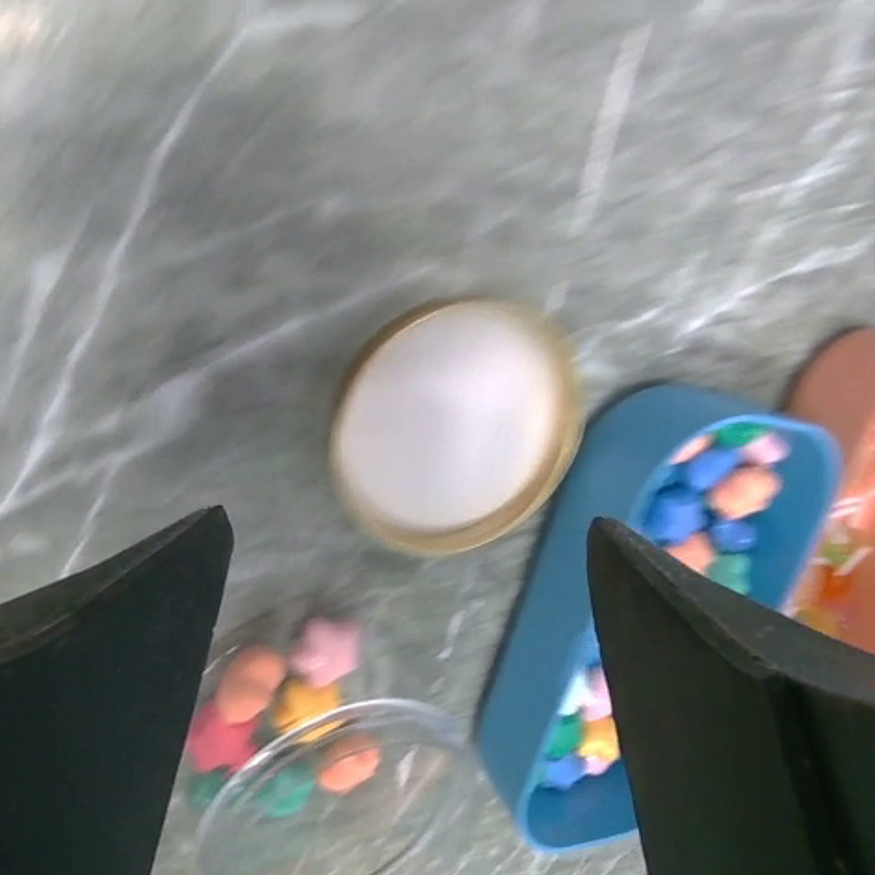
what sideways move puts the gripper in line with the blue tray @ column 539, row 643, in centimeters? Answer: right: 4.4
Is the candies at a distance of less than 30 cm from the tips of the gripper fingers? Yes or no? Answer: Yes.
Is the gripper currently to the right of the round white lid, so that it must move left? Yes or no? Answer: No.
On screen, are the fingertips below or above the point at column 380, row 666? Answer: Above.
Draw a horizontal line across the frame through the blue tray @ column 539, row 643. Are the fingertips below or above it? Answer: Above.
